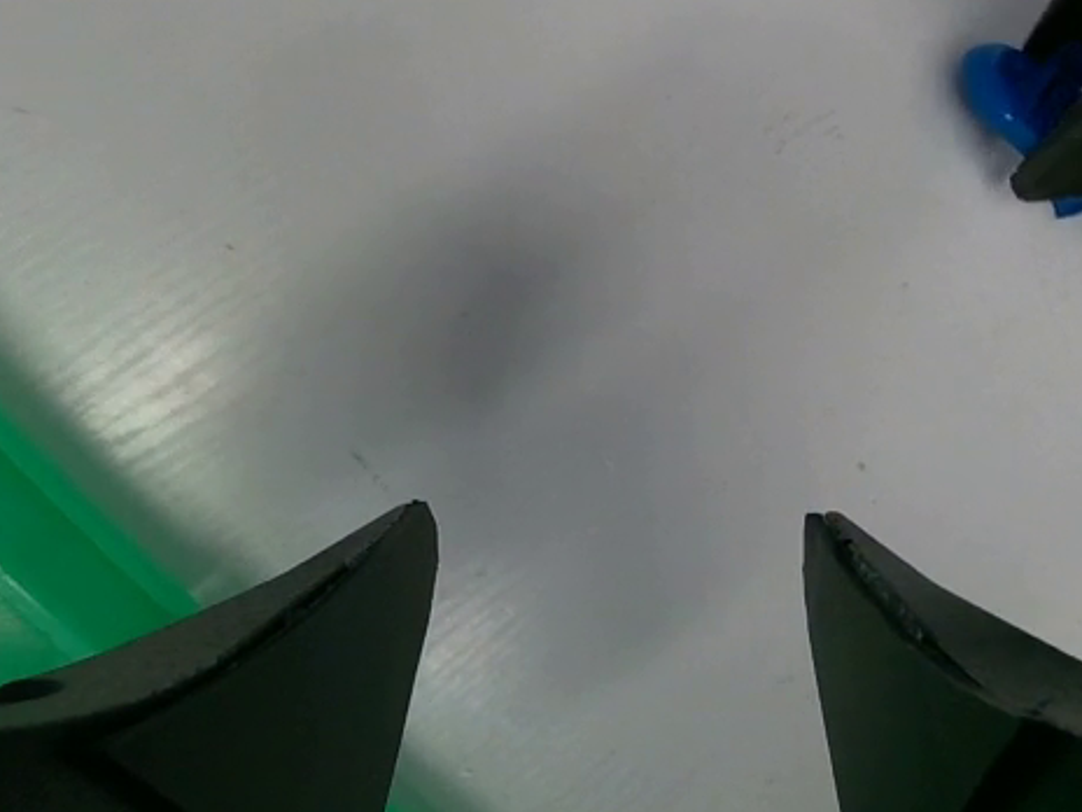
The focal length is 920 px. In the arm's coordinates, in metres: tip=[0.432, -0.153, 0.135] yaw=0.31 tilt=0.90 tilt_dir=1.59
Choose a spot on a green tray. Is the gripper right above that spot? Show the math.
Green tray: at (26, 586)
Where the gripper would land: (488, 464)
Gap right in the image ≈ -0.104 m
Gap up in the image ≈ -0.020 m
Image right, in the arm's axes = (cos(yaw), sin(yaw)) = (cos(0.31), sin(0.31)) = (0.952, 0.305)
Image up, in the arm's axes = (-sin(yaw), cos(yaw)) = (-0.305, 0.952)
Move = gap right × image right + gap up × image up = -0.104 × (0.952, 0.305) + (-0.020) × (-0.305, 0.952) = (-0.093, -0.051) m
Target = tip + move = (0.432, -0.153) + (-0.093, -0.051) = (0.339, -0.204) m
Distance to move = √((-0.093)² + (-0.051)²) = 0.106 m
Lined up (within 0.02 m)? 0.106 ≥ 0.02, so no
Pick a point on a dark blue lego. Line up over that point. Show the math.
Dark blue lego: at (1020, 96)
Where the gripper would land: (488, 464)
Gap right in the image ≈ 0.172 m
Gap up in the image ≈ 0.120 m
Image right, in the arm's axes = (cos(yaw), sin(yaw)) = (cos(0.31), sin(0.31)) = (0.952, 0.305)
Image up, in the arm's axes = (-sin(yaw), cos(yaw)) = (-0.305, 0.952)
Move = gap right × image right + gap up × image up = 0.172 × (0.952, 0.305) + 0.120 × (-0.305, 0.952) = (0.127, 0.167) m
Target = tip + move = (0.432, -0.153) + (0.127, 0.167) = (0.559, 0.014) m
Distance to move = √(0.127² + 0.167²) = 0.210 m
Lined up before the move (within 0.02 m)? 0.210 ≥ 0.02, so no
